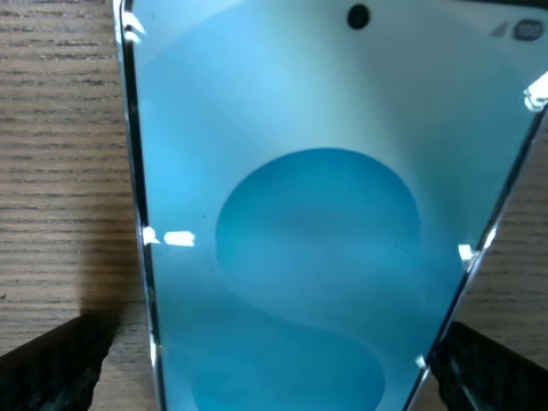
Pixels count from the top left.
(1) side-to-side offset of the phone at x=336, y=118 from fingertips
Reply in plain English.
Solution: The lateral move that lines the hand up with the phone at x=336, y=118 is 1.2 centimeters to the right.
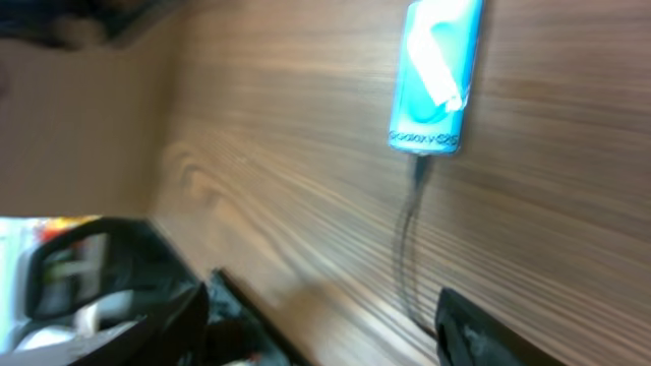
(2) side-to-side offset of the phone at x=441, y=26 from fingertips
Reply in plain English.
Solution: The lateral move that lines the hand up with the phone at x=441, y=26 is 10.7 centimeters to the right.
